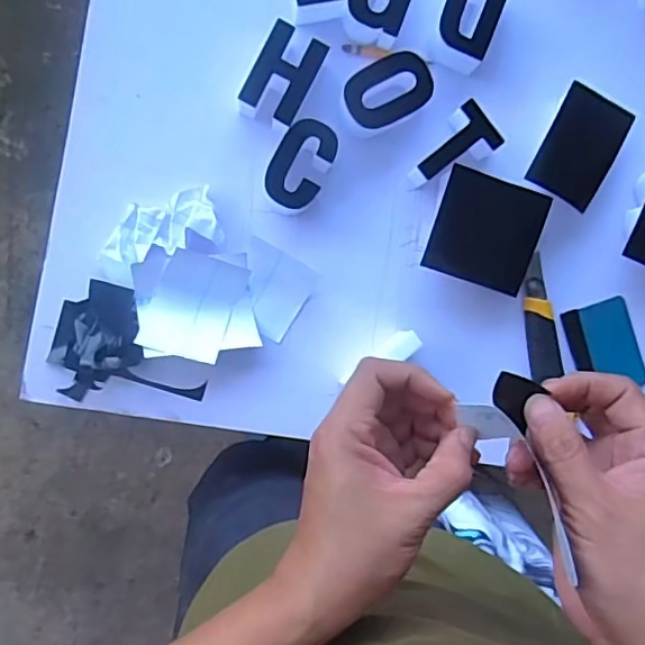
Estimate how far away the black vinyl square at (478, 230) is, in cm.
59.9
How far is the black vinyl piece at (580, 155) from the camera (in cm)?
60.9
